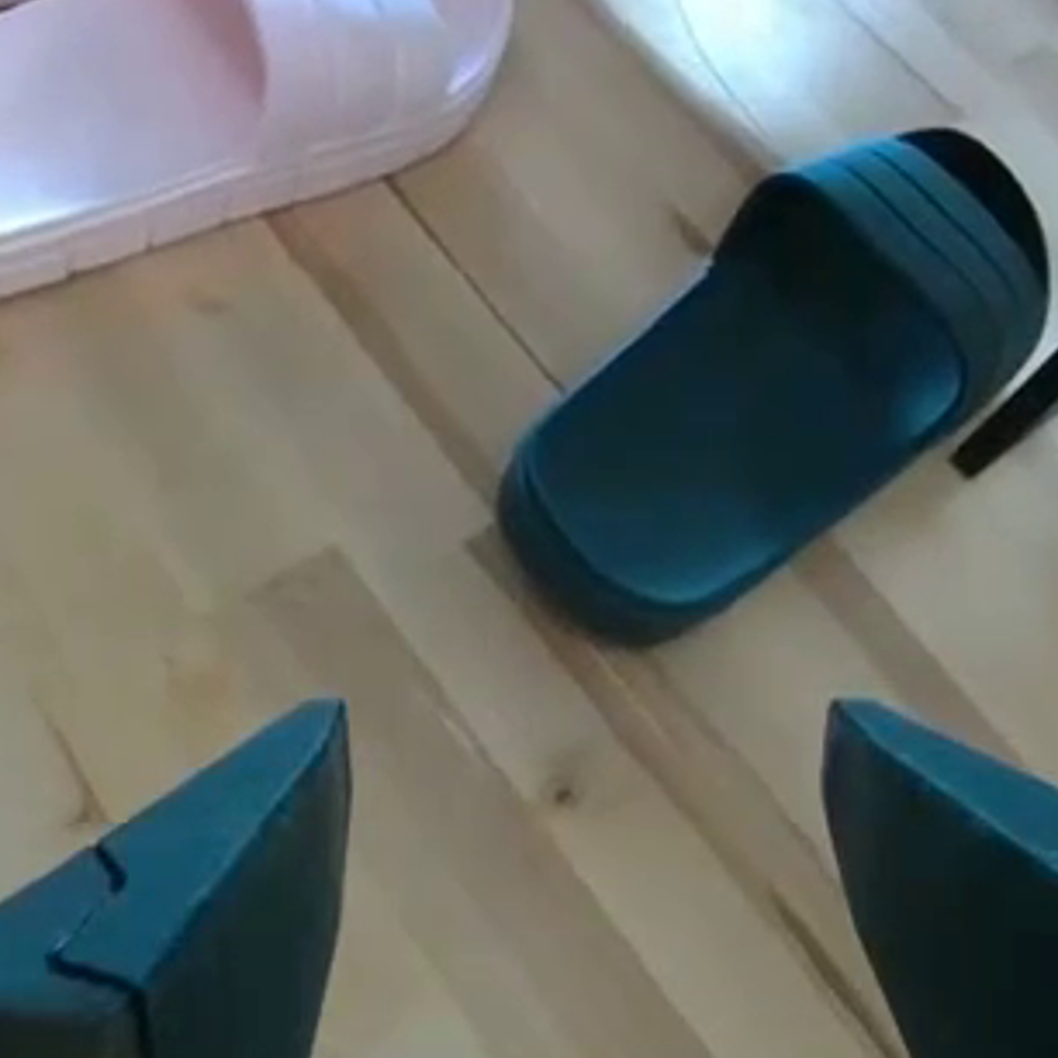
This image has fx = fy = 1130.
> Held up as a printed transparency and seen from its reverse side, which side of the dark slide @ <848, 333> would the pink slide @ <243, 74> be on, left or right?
right
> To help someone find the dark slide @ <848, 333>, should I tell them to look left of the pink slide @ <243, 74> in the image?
no
